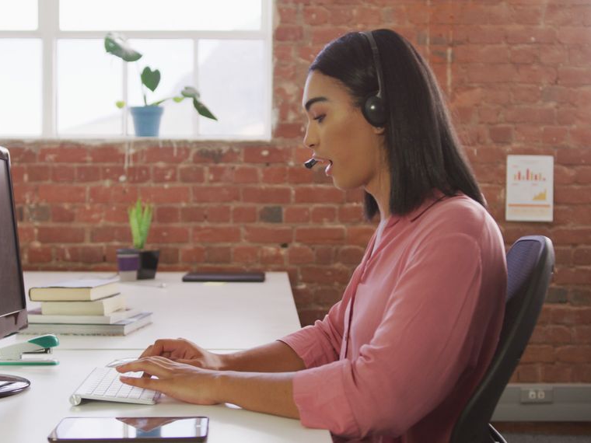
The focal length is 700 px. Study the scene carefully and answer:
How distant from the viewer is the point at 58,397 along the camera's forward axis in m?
1.17

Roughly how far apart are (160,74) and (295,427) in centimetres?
245

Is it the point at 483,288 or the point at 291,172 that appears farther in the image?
the point at 291,172

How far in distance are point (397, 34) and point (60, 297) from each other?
1.05m

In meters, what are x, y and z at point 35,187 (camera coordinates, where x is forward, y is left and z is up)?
(3.23, 1.22, 0.16)

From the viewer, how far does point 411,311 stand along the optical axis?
105cm

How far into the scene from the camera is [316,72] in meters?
1.38

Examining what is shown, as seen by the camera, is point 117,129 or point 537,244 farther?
point 117,129

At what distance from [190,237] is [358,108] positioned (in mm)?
2078

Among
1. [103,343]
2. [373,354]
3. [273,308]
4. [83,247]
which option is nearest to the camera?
[373,354]

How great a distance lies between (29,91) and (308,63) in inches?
53.8

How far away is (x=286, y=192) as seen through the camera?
3292 mm

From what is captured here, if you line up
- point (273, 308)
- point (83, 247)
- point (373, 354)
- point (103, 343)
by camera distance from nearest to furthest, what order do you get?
point (373, 354)
point (103, 343)
point (273, 308)
point (83, 247)

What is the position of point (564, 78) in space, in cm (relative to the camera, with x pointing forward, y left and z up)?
(329, -124, 66)

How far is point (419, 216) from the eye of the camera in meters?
1.26

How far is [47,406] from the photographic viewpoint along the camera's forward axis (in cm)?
111

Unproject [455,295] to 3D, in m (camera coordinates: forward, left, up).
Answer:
(1.06, -0.24, -0.11)

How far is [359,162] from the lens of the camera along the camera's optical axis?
53.5 inches

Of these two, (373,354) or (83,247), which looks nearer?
(373,354)

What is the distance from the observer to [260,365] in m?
1.44

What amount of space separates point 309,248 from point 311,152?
1.48 feet

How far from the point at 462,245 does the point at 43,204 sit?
2.58m

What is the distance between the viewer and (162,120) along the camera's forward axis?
3.40 m
